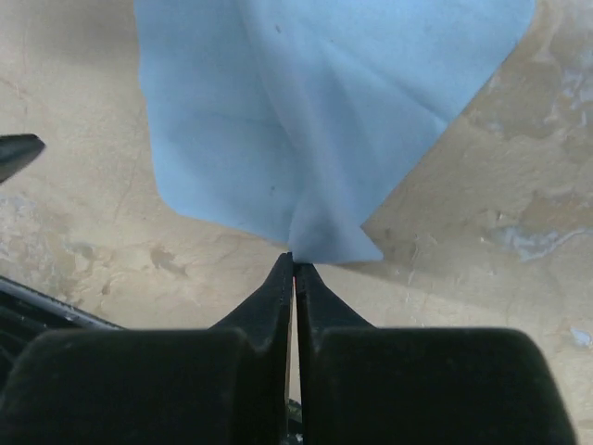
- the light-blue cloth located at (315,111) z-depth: 125 millimetres
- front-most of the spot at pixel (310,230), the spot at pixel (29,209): The spot at pixel (310,230)
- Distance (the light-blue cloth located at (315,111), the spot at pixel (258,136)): 25 millimetres
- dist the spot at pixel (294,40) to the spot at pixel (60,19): 97 millimetres
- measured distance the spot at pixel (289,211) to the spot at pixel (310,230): 12 millimetres
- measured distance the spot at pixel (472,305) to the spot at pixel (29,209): 235 millimetres
